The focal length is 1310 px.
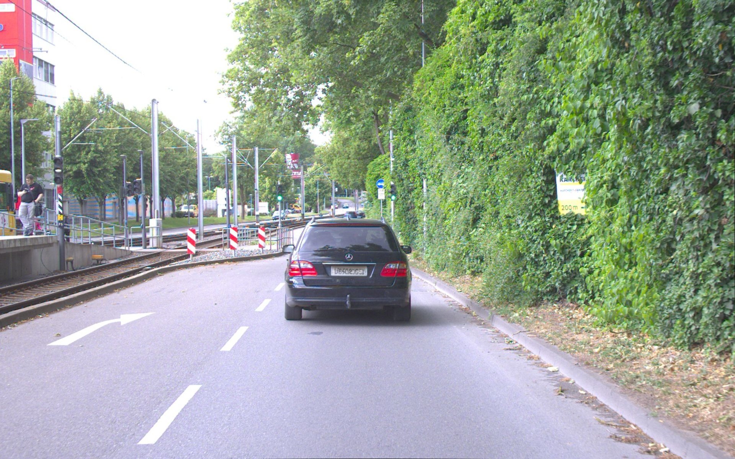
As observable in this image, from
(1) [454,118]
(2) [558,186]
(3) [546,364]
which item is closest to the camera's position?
(3) [546,364]

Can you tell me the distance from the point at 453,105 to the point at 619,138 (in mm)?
12096

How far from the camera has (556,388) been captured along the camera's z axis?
11769 millimetres

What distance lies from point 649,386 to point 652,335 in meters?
1.80

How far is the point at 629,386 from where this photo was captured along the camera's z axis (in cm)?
1076

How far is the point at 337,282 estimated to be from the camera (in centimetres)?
1730

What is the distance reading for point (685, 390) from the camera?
10051mm

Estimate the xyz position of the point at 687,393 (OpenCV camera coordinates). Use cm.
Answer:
(245, 127, 996)

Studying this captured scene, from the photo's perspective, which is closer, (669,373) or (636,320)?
(669,373)

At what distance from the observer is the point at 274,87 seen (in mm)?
50712

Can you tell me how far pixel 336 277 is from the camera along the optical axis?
17.3 meters

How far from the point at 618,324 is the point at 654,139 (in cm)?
245

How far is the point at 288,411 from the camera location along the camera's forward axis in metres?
10.3

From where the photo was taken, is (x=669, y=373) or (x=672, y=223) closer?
(x=669, y=373)

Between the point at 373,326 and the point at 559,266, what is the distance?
276cm

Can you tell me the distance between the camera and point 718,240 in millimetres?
10734

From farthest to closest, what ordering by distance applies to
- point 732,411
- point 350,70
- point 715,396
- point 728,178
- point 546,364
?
point 350,70 > point 546,364 > point 728,178 > point 715,396 > point 732,411

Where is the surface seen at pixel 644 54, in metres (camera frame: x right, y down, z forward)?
(2.54, -1.54, 11.93)

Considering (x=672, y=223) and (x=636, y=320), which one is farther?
(x=636, y=320)

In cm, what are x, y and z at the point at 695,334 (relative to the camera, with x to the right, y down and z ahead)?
(287, 95, 1138)

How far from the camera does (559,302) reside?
58.3ft

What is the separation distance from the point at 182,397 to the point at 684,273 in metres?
4.54

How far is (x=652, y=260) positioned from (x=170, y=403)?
475cm
